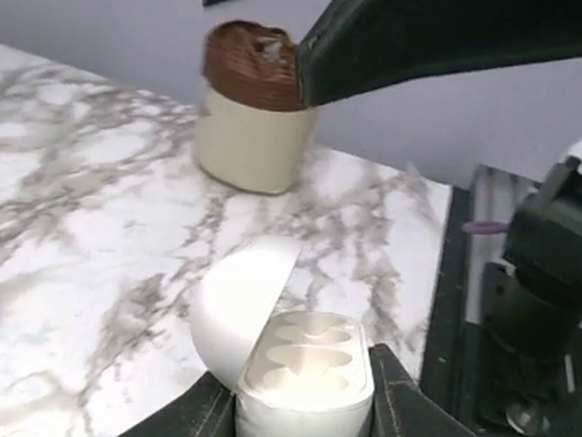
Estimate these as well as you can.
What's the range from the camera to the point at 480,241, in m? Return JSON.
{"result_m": 0.619}
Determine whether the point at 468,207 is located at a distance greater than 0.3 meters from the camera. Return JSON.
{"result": true}
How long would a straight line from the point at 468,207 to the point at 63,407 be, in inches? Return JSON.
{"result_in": 18.4}
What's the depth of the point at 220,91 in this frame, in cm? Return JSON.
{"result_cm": 56.7}
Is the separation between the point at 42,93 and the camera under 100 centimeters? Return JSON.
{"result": true}
